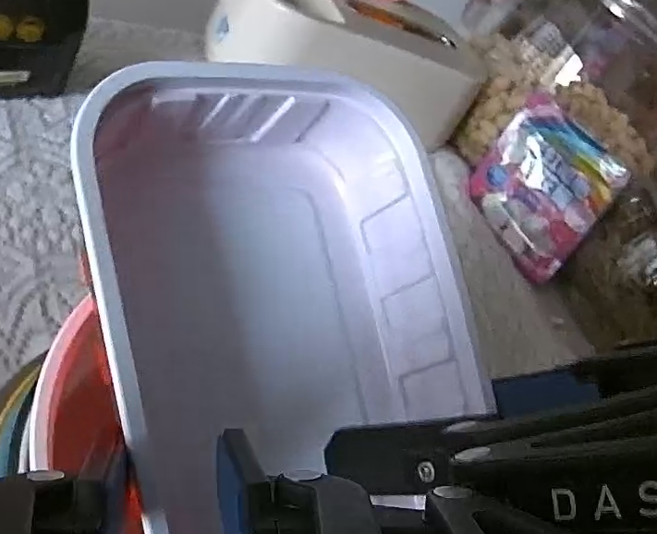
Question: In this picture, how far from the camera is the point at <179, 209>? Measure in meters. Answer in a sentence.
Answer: Relative to the camera, the point at <179, 209> sits at a depth of 0.199 m.

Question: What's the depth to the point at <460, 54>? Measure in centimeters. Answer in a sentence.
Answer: In camera coordinates, the point at <460, 54> has a depth of 61.2 cm.

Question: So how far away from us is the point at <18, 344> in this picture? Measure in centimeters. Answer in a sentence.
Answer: The distance between the lens and the point at <18, 344> is 31.5 cm.

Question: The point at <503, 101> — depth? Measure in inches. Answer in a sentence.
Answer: From the viewpoint of this photo, the point at <503, 101> is 25.0 in away.

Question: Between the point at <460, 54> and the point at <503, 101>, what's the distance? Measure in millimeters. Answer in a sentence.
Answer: The 3D distance between the point at <460, 54> and the point at <503, 101> comes to 62 mm.

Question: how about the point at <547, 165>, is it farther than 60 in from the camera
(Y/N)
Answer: N.

